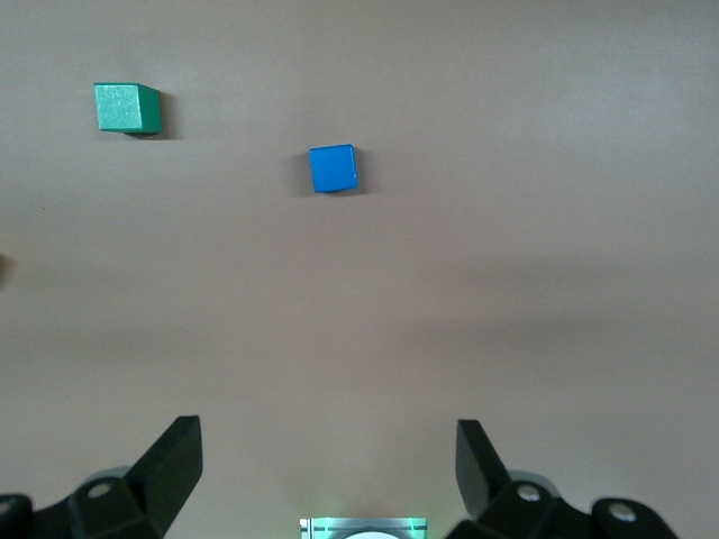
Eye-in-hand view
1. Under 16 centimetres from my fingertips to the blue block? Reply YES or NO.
NO.
